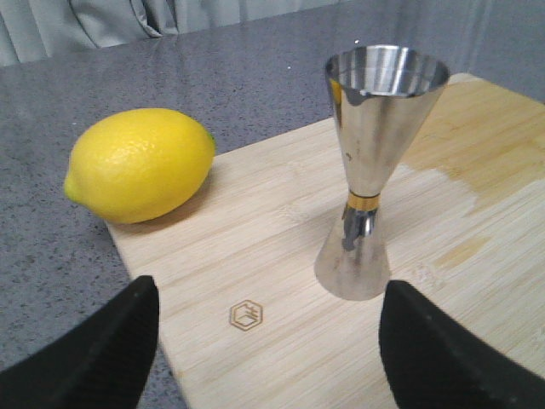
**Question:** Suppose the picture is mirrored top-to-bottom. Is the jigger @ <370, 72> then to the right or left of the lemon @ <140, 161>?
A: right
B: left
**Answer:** A

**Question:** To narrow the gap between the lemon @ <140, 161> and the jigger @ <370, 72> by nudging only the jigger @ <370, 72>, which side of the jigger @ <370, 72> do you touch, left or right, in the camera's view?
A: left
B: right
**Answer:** B

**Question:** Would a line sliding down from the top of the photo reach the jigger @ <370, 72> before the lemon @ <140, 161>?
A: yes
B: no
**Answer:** A

